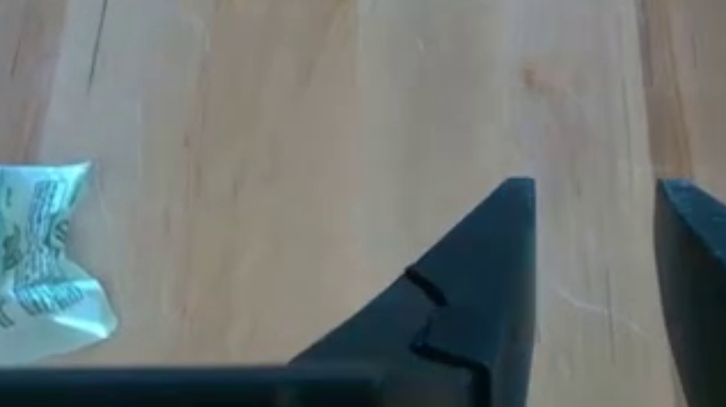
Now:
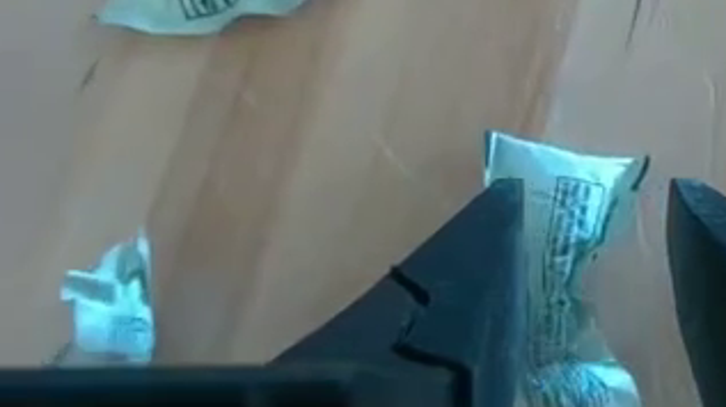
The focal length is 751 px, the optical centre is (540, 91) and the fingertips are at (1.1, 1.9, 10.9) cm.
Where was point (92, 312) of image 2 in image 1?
out of view
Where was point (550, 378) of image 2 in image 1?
[38, 291]
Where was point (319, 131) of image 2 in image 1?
out of view
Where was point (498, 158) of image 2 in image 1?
[0, 180]
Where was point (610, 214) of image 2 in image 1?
[74, 196]
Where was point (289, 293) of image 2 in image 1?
out of view
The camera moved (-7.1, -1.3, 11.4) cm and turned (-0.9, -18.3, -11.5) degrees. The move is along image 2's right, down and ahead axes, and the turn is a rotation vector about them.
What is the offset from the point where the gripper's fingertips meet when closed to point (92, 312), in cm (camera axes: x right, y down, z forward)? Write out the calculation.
Same point in image 1: out of view, so can't triangulate
Depth by eye: about 11.4 cm
Right of the camera = (x - centre x) * depth / focal length = (92 - 540) * 11.4 / 751 = -6.8 cm
Down from the camera = (y - centre y) * depth / focal length = (312 - 91) * 11.4 / 751 = 3.4 cm
From the fingertips = (right, down, depth) - fingertips = (-6.8, 3.4, 11.4) - (1.1, 1.9, 10.9) = (-7.9, 1.5, 0.5) cm
Between the fingers? no
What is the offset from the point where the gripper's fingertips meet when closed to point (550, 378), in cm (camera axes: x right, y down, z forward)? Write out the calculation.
Same point in image 1: (38, 291)
Lens distortion: small
Corrected for the turn = (38, 291) rotated by (0.9, 18.3, 11.5) degrees = (309, 184)
Shift in x = 309 - 550 = -241 px
Pixels from centre = 309 - 540 = -231 px
Depth = (focal length * move right - pixels from centre * move ahead) / shift = (751 * (-7.1) - (-231) * 11.4) / (-241) = (-5332.1 - (-2633.4)) / (-241) = -2698.7 / (-241) = 11.2 cm
Right of the camera = (x - centre x) * depth / focal length = (550 - 540) * 11.2 / 751 = 0.1 cm
Down from the camera = (y - centre y) * depth / focal length = (378 - 91) * 11.2 / 751 = 4.3 cm
From the fingertips = (right, down, depth) - fingertips = (0.1, 4.3, 11.2) - (1.1, 1.9, 10.9) = (-1.0, 2.4, 0.3) cm
Between the fingers? no
